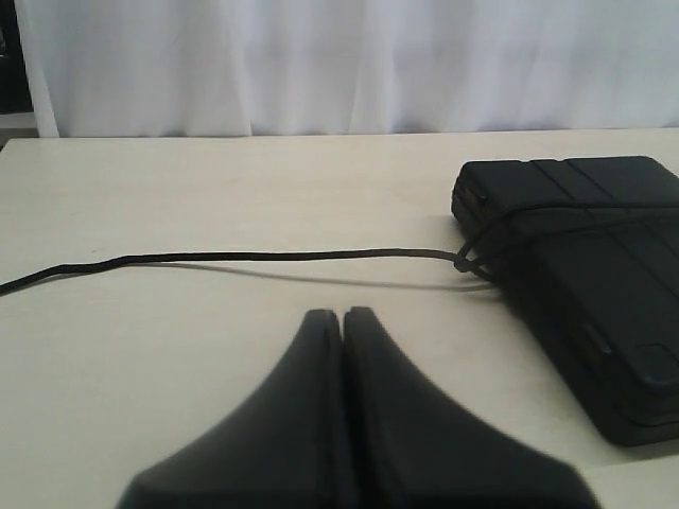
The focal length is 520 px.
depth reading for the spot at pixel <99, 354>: 13.9 in
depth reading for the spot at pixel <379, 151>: 26.2 in
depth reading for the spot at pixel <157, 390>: 13.0 in
